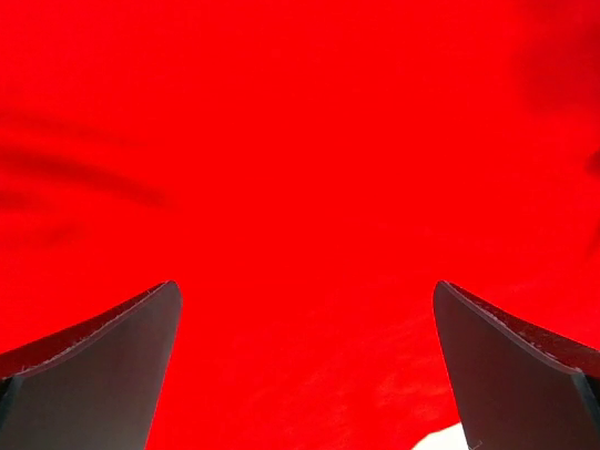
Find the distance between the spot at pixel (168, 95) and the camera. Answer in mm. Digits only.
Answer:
236
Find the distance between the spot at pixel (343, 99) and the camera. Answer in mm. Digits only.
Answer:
264
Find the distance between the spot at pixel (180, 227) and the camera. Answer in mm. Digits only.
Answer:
241
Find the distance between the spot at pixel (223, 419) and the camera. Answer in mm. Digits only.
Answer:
256
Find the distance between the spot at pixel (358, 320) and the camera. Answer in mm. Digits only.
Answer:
273
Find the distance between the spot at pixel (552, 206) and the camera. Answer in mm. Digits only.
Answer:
308
